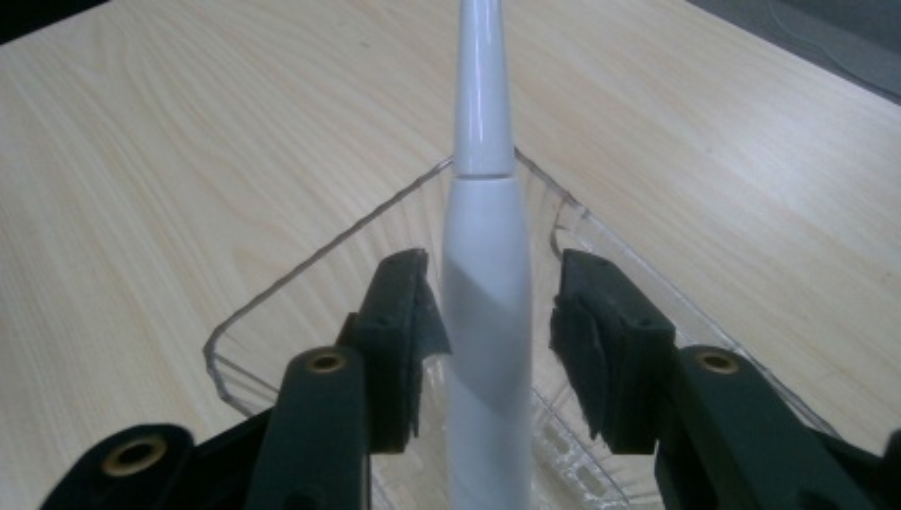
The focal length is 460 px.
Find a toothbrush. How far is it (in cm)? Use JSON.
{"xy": [485, 268], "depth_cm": 8.8}
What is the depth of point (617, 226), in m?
0.243
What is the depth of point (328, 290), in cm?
23.0
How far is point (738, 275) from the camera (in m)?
0.227
